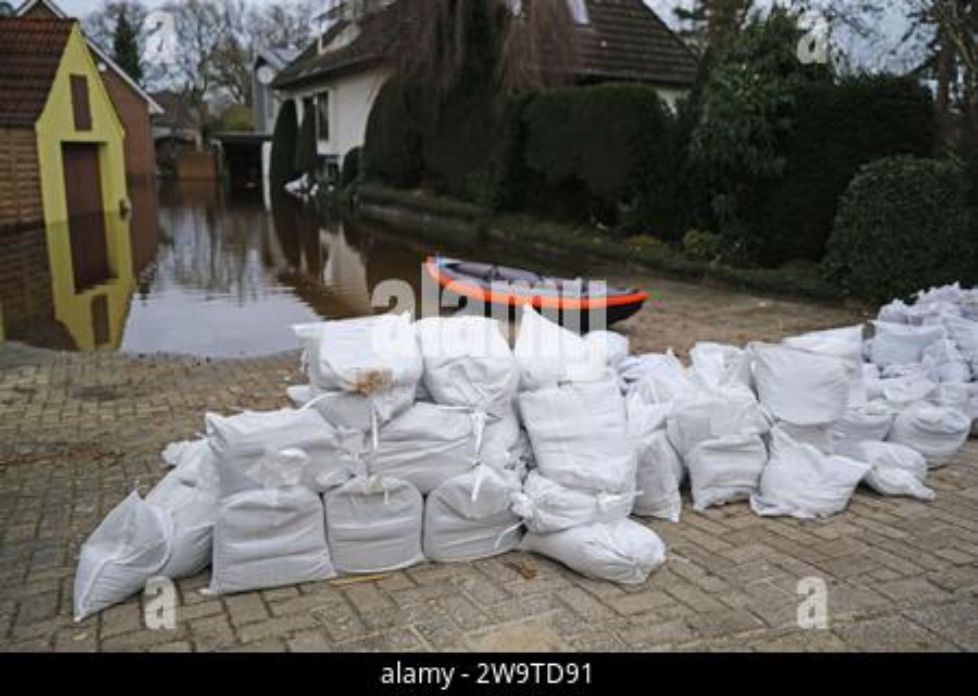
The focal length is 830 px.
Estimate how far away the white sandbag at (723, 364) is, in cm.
461.7
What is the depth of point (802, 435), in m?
4.156
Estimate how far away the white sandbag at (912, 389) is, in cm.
492.6
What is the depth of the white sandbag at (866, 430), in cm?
446.1
